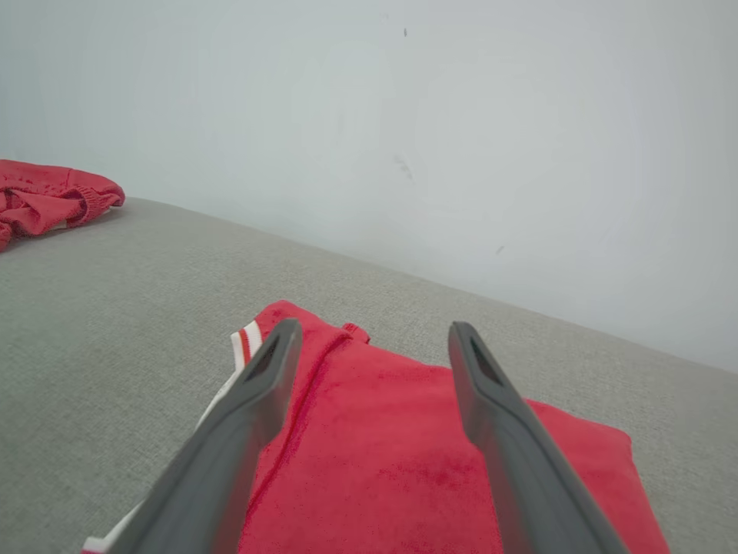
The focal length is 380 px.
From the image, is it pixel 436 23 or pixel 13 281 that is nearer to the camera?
pixel 13 281

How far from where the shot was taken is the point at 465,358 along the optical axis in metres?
0.09

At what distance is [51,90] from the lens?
0.85 metres

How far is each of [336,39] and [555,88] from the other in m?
0.29

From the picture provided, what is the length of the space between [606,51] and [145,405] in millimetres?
536

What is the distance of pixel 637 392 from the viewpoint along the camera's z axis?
260 millimetres

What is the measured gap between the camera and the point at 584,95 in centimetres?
43.2

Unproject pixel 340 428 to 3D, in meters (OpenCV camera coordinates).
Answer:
(-0.014, 0.070, 0.172)

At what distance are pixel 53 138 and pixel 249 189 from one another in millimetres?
599

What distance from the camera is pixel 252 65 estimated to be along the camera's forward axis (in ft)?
1.99

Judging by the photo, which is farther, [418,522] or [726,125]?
[726,125]

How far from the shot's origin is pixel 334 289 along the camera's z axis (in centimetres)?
35.7

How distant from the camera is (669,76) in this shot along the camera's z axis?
1.287 ft

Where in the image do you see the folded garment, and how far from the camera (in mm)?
(387, 446), 164 mm

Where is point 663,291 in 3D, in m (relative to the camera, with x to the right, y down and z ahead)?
(0.369, 0.017, 0.463)

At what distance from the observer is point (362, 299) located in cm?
34.1

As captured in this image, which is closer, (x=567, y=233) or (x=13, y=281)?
(x=13, y=281)

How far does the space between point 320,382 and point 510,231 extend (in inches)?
16.25
